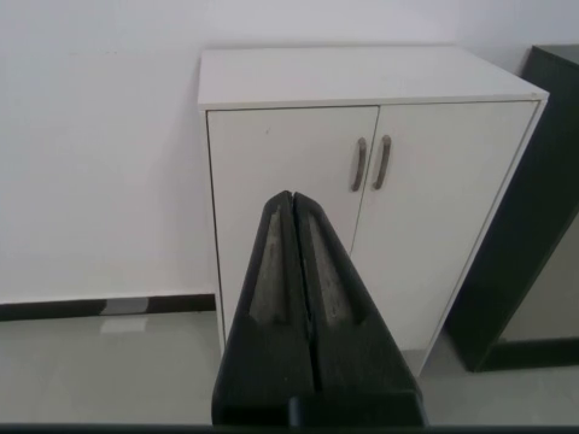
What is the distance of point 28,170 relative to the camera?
82.2 cm

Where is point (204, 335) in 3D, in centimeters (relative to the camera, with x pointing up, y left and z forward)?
(-33.7, 24.4, 110.2)

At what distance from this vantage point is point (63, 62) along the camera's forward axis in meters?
0.71

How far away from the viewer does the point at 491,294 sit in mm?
1031

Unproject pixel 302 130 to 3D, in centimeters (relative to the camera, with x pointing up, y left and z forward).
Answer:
(13.1, -1.7, 60.8)

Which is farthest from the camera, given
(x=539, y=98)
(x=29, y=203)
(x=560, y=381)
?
(x=560, y=381)

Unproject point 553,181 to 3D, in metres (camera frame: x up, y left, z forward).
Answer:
(0.072, -0.534, 0.844)

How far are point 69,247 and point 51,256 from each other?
0.186 feet

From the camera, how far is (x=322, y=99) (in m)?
0.59

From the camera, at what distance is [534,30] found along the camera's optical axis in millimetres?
867

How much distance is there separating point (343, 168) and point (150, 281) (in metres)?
0.69

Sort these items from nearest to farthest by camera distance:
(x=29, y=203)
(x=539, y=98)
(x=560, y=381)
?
(x=539, y=98) < (x=29, y=203) < (x=560, y=381)

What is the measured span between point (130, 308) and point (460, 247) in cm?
88.3

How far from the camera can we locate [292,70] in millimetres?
683

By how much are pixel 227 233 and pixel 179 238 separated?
0.35m

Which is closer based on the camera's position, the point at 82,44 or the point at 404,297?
the point at 82,44

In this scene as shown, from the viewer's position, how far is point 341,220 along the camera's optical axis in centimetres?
72.1

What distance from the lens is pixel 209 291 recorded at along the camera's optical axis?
1.14 meters

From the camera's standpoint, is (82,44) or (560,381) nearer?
(82,44)

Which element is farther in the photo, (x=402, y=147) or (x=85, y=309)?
(x=85, y=309)

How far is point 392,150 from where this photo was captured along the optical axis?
0.67 meters

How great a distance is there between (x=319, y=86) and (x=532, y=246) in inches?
24.29

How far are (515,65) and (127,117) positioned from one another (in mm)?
851
